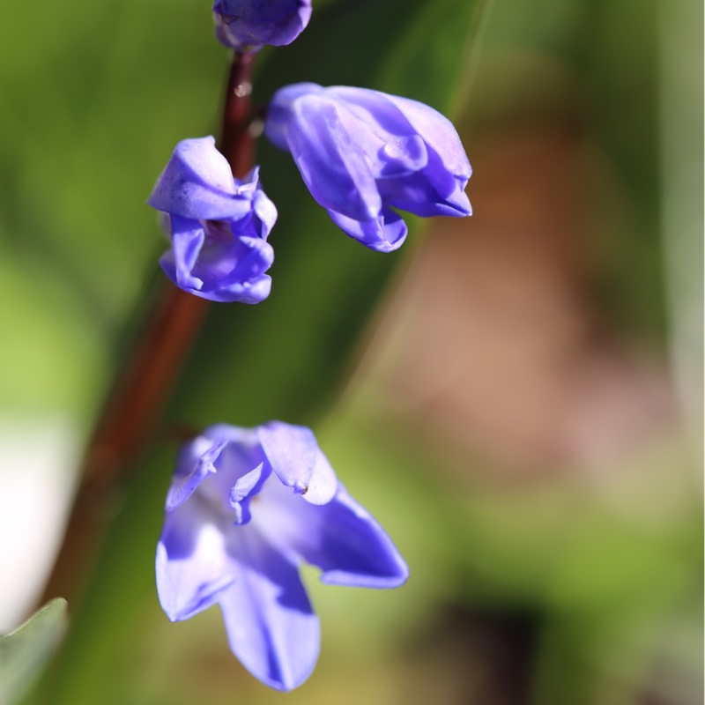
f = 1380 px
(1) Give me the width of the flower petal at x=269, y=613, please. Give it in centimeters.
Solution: About 0.6 cm across.
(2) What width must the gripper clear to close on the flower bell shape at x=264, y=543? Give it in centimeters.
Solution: That'd be about 1.9 cm.
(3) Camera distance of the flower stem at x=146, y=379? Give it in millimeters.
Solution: 107 mm.
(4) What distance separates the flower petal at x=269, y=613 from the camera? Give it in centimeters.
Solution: It's roughly 9.8 cm from the lens.
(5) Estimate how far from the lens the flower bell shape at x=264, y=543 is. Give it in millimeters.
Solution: It's 102 mm away.
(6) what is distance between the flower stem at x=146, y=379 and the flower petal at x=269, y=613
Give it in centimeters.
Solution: approx 2.1 cm
